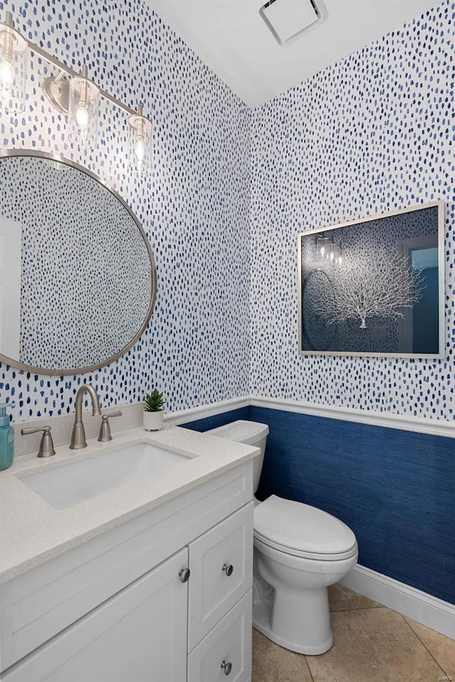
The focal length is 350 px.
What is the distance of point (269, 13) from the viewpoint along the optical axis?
1.57m

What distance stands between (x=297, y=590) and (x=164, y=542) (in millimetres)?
883

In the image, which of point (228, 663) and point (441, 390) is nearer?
point (228, 663)

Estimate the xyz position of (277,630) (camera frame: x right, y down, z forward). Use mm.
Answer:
(216, 1245, 1504)

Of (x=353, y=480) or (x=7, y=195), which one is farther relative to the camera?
(x=353, y=480)

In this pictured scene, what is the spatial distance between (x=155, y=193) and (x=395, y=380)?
1.43 m

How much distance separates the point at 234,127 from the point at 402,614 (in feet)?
8.90

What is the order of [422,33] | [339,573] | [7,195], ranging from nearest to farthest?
1. [7,195]
2. [339,573]
3. [422,33]

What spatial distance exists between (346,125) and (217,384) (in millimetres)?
1532

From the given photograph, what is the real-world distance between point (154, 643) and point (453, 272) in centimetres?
172

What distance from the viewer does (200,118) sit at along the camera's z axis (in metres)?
1.83

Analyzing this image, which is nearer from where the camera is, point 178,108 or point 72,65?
point 72,65

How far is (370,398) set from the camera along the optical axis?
1762mm

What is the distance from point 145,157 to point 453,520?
6.73ft

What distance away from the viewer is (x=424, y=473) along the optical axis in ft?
5.28

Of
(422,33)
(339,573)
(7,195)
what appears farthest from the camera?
(422,33)

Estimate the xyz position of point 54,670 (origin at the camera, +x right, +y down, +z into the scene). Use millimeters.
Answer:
(-339, 645, 684)

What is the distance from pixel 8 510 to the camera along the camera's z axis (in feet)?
2.57

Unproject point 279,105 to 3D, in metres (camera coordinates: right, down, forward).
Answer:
(0.31, -1.41, 2.09)

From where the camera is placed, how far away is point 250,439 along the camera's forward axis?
5.78ft

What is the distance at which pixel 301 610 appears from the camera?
1451 mm

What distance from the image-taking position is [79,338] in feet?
4.27

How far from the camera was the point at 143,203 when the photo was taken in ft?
5.05
